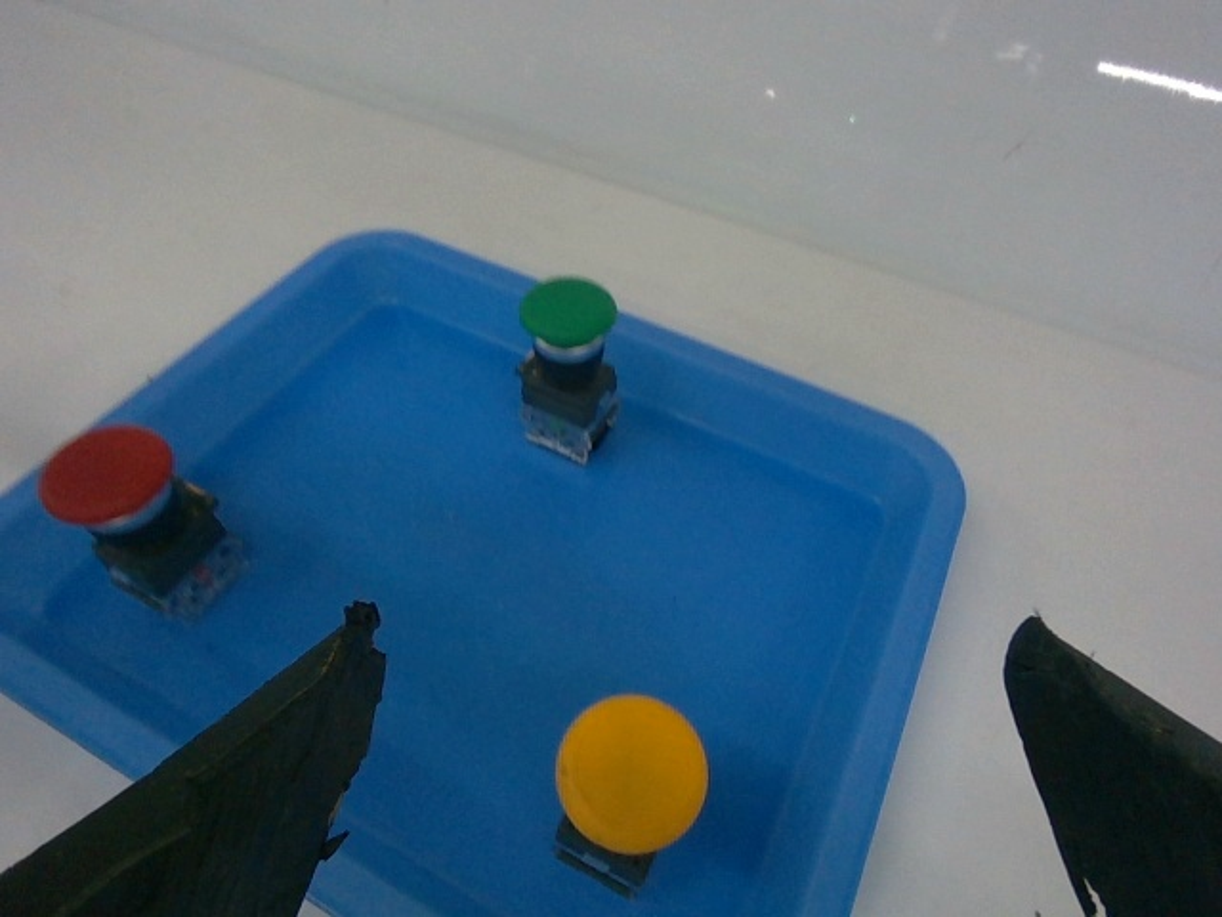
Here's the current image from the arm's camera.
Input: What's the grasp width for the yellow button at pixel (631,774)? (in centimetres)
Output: 3.8 centimetres
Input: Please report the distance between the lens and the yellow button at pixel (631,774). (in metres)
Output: 0.188 metres
